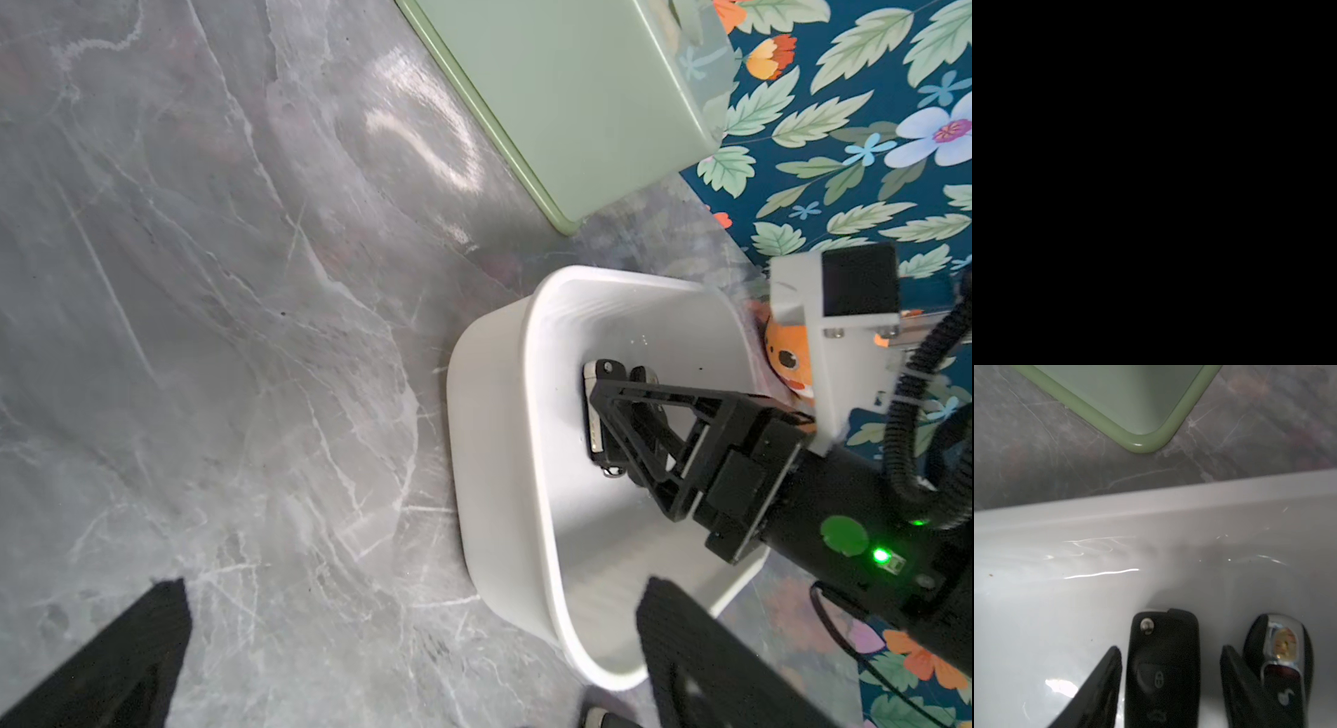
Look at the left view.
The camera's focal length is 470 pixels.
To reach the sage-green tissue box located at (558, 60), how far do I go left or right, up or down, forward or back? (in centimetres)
right 7.1; up 9.8; forward 22.1
